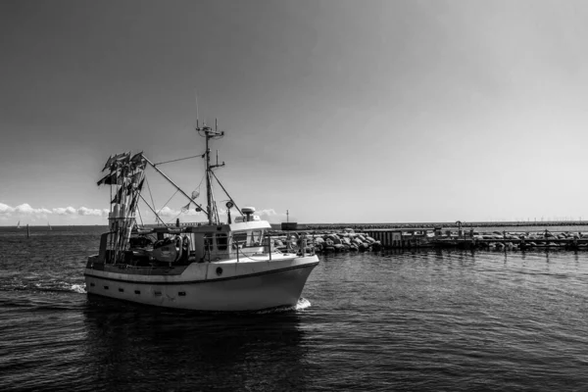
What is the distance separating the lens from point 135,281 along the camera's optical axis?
701 inches

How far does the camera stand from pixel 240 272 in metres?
14.8

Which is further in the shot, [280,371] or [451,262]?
[451,262]

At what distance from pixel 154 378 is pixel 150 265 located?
9.41 m

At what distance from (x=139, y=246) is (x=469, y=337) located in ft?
62.0

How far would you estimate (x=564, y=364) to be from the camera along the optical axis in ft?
33.3

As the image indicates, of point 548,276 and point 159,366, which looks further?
point 548,276

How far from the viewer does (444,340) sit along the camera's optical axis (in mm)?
12141

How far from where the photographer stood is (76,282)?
27109mm

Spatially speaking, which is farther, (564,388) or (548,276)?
(548,276)

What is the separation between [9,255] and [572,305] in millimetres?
65933

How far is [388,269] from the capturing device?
28.8 meters

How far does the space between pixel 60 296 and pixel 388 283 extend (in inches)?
788

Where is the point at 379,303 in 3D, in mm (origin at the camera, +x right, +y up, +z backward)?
(4159, -5205, -17391)

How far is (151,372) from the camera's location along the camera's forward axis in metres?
10.2

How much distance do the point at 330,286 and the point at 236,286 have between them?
836 cm

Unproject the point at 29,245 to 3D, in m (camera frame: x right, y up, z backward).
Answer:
(-56.95, -10.67, -77.31)

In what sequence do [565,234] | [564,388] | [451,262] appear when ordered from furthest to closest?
[565,234] → [451,262] → [564,388]

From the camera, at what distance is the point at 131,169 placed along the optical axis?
69.6 feet

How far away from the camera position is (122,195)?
68.2 ft

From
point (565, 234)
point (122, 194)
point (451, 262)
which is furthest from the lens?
point (565, 234)

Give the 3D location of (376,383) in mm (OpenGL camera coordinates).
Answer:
(2126, -4817, -9203)

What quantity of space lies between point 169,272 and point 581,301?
64.8 feet
